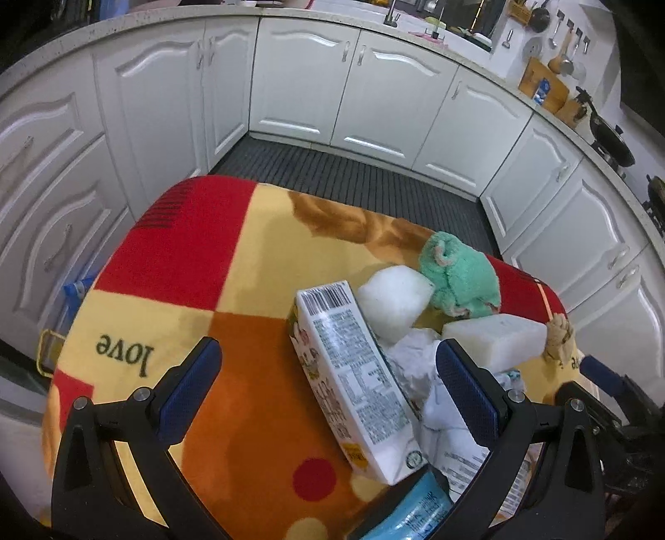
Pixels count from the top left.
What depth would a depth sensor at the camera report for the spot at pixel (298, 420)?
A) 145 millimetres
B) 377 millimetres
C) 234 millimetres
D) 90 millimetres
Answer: A) 145 millimetres
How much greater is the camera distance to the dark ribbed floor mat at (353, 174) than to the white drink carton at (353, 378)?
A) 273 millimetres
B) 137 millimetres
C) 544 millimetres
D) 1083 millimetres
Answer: D) 1083 millimetres
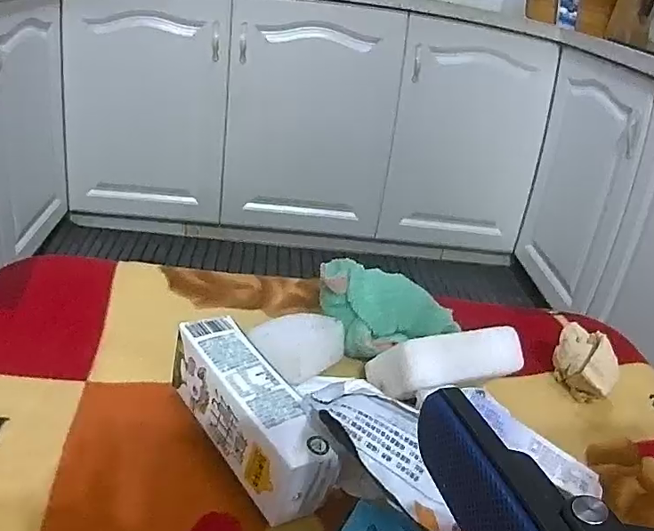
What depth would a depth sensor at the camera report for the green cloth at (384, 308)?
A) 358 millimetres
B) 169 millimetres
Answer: A) 358 millimetres
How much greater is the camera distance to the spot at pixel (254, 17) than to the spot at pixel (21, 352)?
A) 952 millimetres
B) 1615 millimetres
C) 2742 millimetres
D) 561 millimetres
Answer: A) 952 millimetres
